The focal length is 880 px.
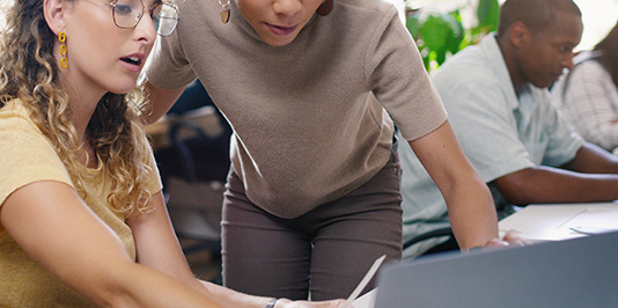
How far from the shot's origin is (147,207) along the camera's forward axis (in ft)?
4.38

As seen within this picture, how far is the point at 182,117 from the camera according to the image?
4154 mm

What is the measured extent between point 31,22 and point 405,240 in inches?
48.9

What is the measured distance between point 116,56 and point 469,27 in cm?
383

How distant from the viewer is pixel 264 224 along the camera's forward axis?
180cm

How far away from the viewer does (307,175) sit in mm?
1674

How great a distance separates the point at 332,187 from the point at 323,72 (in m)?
0.25

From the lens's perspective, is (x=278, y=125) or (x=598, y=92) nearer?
(x=278, y=125)

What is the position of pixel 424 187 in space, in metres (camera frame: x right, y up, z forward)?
(0.28, -0.08, 2.26)

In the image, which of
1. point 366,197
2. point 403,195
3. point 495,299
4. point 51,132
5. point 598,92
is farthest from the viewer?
point 598,92

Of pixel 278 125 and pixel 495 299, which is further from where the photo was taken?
pixel 278 125

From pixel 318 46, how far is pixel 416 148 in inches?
10.3

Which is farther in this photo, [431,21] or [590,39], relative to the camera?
[590,39]

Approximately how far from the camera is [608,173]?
258 cm

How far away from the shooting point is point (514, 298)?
0.74 meters

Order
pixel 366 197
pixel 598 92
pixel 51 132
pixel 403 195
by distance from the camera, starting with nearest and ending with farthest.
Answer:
pixel 51 132 → pixel 366 197 → pixel 403 195 → pixel 598 92

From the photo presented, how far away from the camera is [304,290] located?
1826 mm

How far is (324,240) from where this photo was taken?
1778mm

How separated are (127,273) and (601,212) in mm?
1413

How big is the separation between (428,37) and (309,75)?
2.70 meters

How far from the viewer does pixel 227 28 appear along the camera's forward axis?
1.57 m

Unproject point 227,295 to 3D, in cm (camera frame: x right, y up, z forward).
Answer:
(-12, -21, 133)

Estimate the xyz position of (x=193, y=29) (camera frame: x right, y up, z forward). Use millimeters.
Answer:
(-210, 228, 1591)
